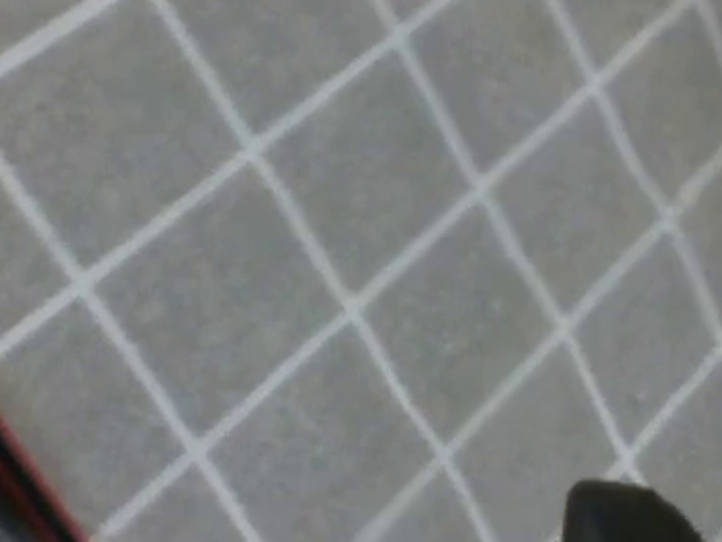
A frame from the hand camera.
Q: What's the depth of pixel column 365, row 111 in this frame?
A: 0.304 metres
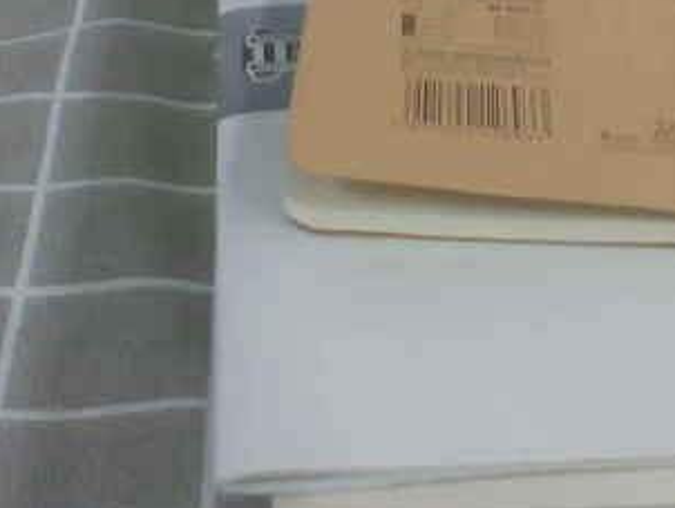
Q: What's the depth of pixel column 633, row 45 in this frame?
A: 0.282 metres
